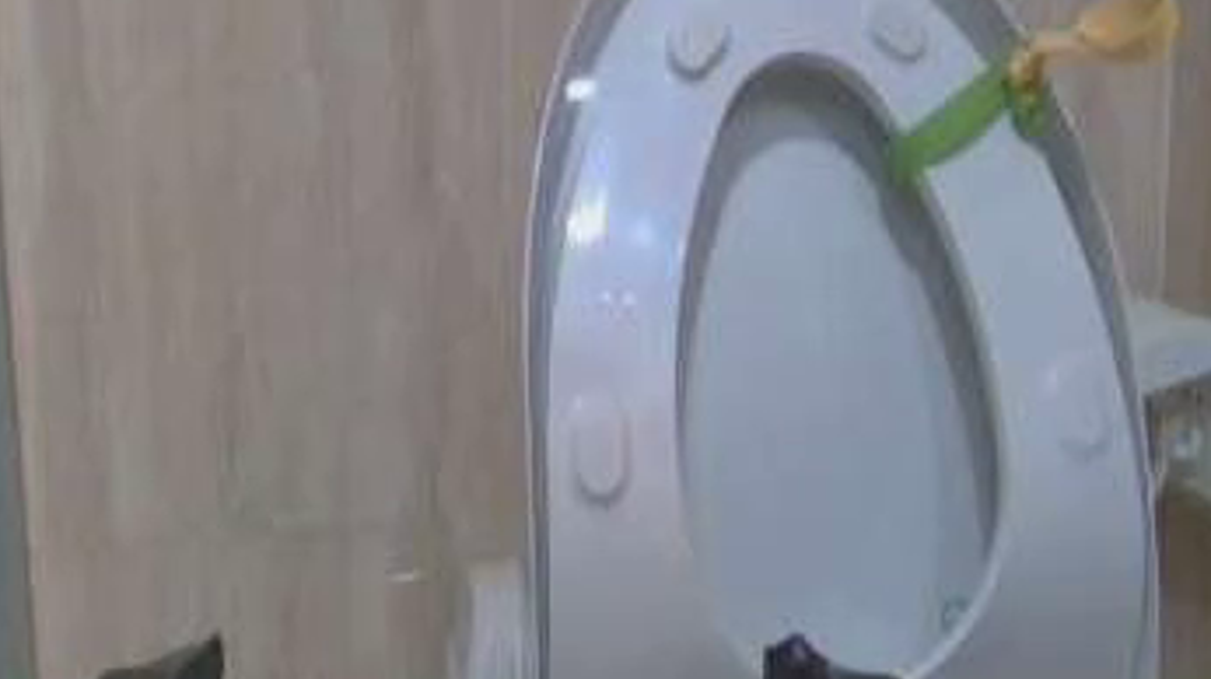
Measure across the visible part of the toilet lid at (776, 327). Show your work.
Actual size ≈ 36.8 cm
Edge pixels: (531, 338), (1122, 313)
Size in pixels = sqrt((1122 - 531)^2 + (338 - 313)^2) = 592 px
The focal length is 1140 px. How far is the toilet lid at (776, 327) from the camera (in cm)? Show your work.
Depth = focal length * actual size / size in pixels = 1140 * 36.8 / 592 = 70.9 cm
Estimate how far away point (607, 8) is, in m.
0.733
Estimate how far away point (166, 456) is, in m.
1.004
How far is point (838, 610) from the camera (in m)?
0.745
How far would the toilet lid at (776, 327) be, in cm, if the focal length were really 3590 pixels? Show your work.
Depth = focal length * actual size / size in pixels = 3590 * 36.8 / 592 = 223.2 cm
